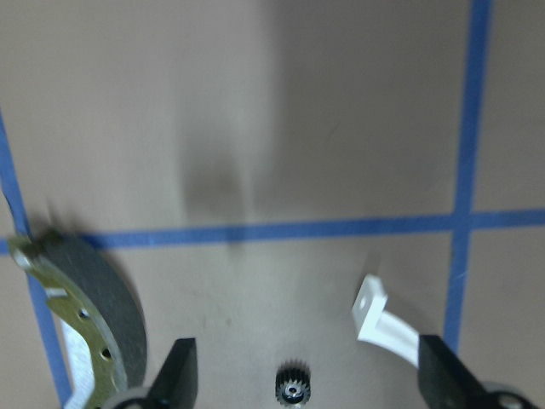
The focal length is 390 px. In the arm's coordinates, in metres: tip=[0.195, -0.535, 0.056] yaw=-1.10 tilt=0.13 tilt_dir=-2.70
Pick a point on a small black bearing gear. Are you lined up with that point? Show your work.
Small black bearing gear: pixel (292, 379)
Going straight down, the gripper lands at: (297, 278)
Offset right in the image ~ -0.003 m
Offset up in the image ~ -0.066 m
Image right, in the arm's axes = (cos(yaw), sin(yaw)) = (cos(-1.10), sin(-1.10)) = (0.454, -0.891)
Image up, in the arm's axes = (-sin(yaw), cos(yaw)) = (0.891, 0.454)
Move = offset right * image right + offset up * image up = -0.003 * (0.454, -0.891) + (-0.066) * (0.891, 0.454) = (-0.060, -0.027) m
Goal = tip + move = (0.195, -0.535) + (-0.060, -0.027) = (0.135, -0.562) m
Length of the move = sqrt((-0.060)**2 + (-0.027)**2) = 0.066 m
Lined up (within 0.02 m)? 0.066 >= 0.02, so no
